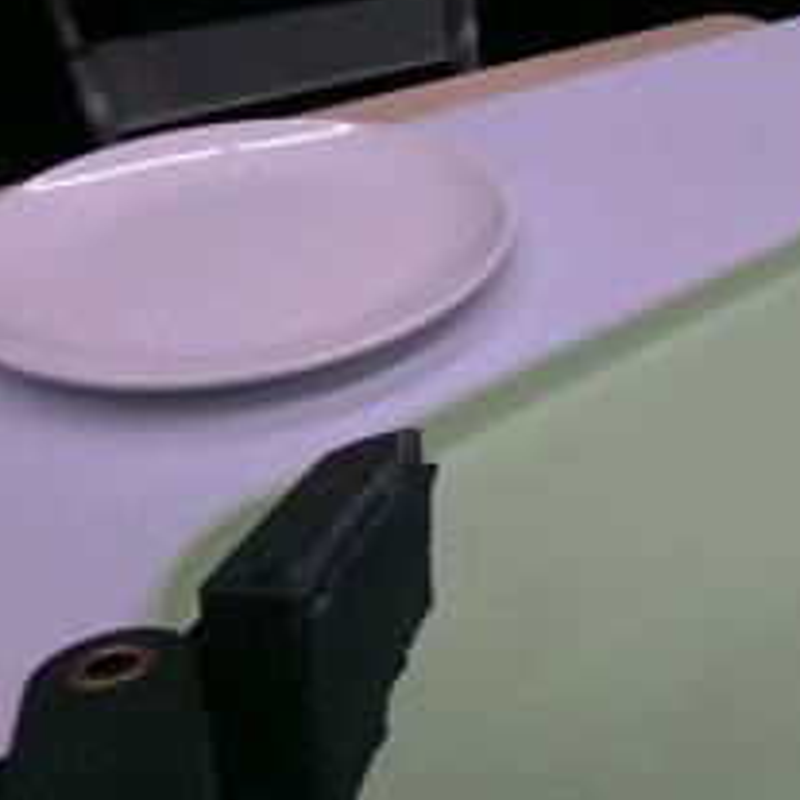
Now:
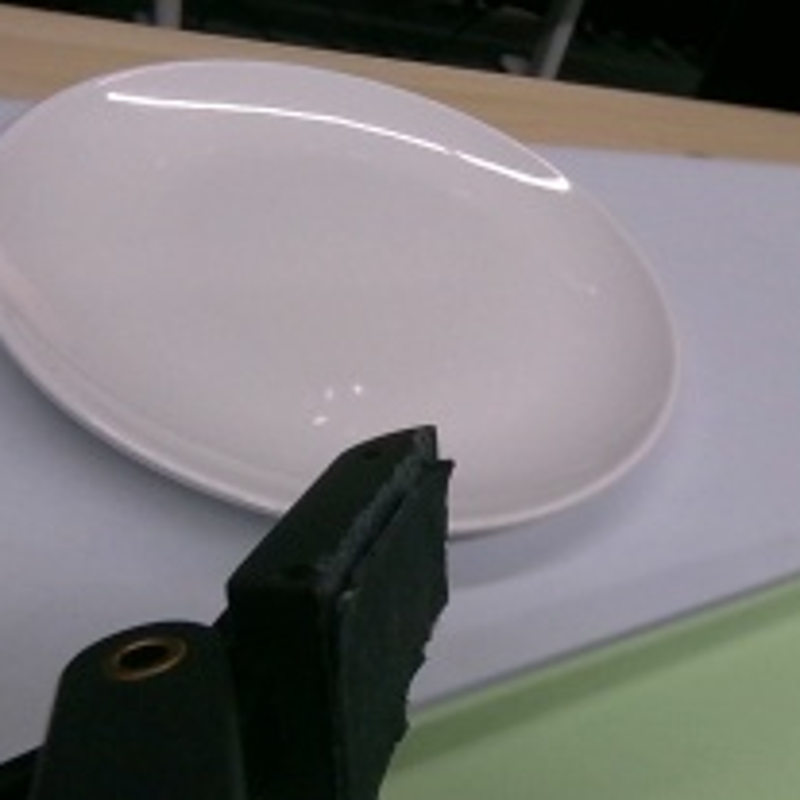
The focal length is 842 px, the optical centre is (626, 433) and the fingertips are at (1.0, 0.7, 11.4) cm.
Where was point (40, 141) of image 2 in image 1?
out of view
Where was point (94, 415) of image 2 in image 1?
[93, 373]
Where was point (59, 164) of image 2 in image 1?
[7, 242]
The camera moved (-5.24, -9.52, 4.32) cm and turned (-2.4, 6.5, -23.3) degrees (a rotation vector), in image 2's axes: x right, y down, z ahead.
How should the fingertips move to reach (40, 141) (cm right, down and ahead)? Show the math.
In image 1: out of view, so can't triangulate
Depth by eye ≈ 24.1 cm
Right of the camera ≈ -17.0 cm
Down from the camera ≈ -8.5 cm
Offset = (right, down, depth) − fingertips = (-17.0, -8.5, 24.1) − (1.0, 0.7, 11.4) = (-18.0, -9.2, 12.7) cm
Is that point where the fingertips would close? no
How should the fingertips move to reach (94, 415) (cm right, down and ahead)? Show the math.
In image 1: (93, 373)
Lens distortion: small
Corrected for the turn = (93, 373) rotated by (2.4, -6.5, 23.3) degrees = (28, 87)
Disparity in y = 87 − 415 = -328 px
Pixels from centre = 87 − 433 = -346 px
Depth = (focal length × move down − pixels from centre × move ahead) ÷ disparity = (842 × (-9.52) − (-346) × 4.32) ÷ (-328) = (-8015.84 − (-1494.72)) ÷ (-328) = -6521.12 ÷ (-328) = 19.9 cm
Right of the camera = (x − centre x) × depth ÷ focal length = (94 − 626) × 19.9 ÷ 842 = -12.6 cm
Down from the camera = (y − centre y) × depth ÷ focal length = (415 − 433) × 19.9 ÷ 842 = -0.4 cm
Offset = (right, down, depth) − fingertips = (-12.6, -0.4, 19.9) − (1.0, 0.7, 11.4) = (-13.6, -1.1, 8.5) cm
Is that point where the fingertips would close? no
